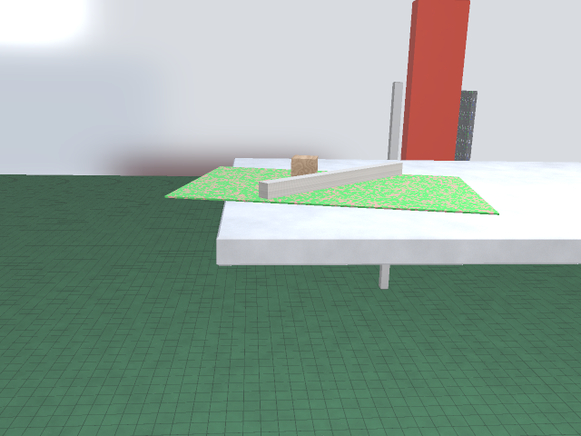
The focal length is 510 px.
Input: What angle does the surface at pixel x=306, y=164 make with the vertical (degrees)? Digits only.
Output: 0
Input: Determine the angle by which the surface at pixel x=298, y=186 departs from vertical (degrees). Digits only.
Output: 0
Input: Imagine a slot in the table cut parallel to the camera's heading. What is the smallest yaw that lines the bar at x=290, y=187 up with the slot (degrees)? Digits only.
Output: 44
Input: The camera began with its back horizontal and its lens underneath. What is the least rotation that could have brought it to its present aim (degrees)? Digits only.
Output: 76
